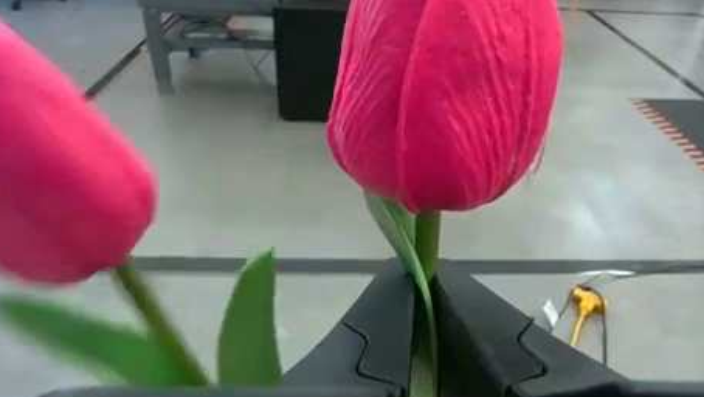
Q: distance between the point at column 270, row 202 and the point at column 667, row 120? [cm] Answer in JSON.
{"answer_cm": 228.6}

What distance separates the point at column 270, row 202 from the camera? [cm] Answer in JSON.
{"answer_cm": 202.8}

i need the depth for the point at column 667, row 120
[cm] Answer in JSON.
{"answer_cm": 275.5}

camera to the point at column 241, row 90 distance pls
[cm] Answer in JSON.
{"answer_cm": 290.0}

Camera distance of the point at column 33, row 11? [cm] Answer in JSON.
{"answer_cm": 402.2}

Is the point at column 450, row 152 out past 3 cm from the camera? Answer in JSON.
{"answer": true}

